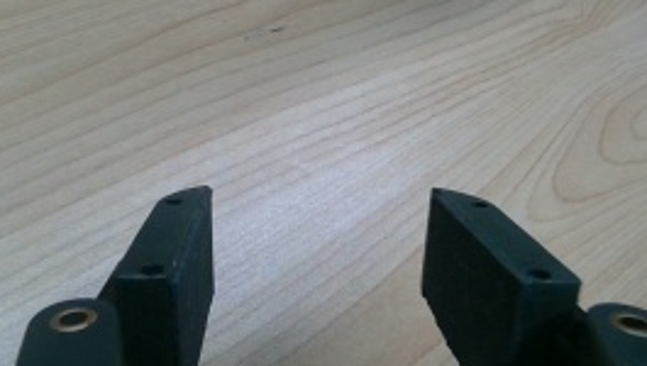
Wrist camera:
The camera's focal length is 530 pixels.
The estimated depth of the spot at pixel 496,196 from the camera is 172 millimeters.
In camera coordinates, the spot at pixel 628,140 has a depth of 201 millimeters.
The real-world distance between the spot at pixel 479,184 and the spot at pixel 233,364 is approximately 97 millimeters.
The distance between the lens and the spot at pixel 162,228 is 81 millimeters.
